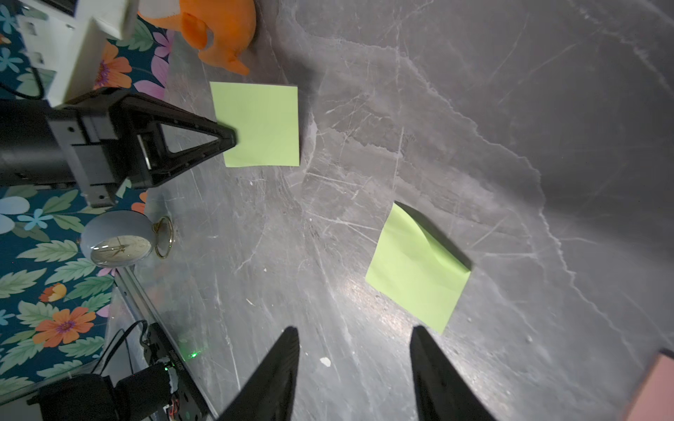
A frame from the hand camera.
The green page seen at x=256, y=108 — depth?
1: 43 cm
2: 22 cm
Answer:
2
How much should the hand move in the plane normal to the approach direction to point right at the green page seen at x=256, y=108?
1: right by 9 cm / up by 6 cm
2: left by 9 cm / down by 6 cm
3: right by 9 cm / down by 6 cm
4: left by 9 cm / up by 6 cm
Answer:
4
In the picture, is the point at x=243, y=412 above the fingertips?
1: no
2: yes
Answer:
1
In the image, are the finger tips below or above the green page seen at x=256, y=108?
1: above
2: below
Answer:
2
